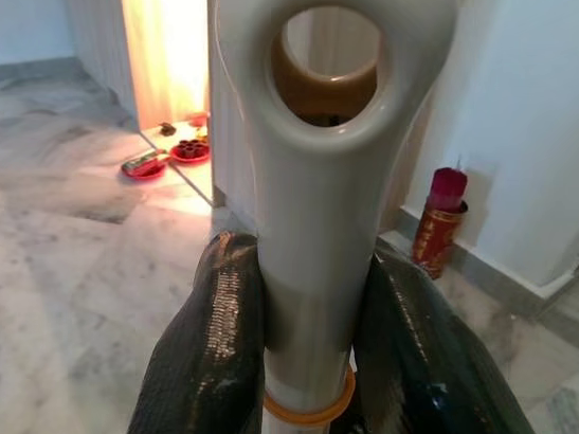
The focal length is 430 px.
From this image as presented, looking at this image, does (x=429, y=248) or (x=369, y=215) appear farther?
(x=429, y=248)

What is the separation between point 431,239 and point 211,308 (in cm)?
109.2

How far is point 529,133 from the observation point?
0.944 m

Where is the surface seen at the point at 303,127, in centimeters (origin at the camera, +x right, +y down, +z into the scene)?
(0.2, -1.3, 6.1)

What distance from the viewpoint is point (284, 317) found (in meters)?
0.081

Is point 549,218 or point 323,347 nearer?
point 323,347

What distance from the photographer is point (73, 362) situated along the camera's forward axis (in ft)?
2.910

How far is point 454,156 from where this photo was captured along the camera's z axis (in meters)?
1.113

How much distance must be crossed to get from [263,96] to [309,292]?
0.113ft

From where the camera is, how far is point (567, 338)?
1046 mm

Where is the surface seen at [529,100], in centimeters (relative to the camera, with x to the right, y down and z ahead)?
(50.5, -24.6, 92.5)

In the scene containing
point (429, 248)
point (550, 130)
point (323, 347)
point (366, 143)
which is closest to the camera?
point (366, 143)

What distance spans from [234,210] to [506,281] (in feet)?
2.491

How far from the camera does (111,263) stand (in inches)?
44.39

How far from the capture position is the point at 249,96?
0.061 meters

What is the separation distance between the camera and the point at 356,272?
76 millimetres

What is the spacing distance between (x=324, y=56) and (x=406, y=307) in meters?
0.820

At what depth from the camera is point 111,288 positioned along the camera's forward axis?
1056 mm

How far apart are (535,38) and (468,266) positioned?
56.7 centimetres

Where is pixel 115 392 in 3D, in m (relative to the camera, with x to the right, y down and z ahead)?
(-0.349, 0.352, 0.846)

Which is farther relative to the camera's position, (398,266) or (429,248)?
(429,248)

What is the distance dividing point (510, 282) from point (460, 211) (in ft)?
0.727

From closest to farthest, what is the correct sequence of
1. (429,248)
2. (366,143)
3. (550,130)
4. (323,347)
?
1. (366,143)
2. (323,347)
3. (550,130)
4. (429,248)
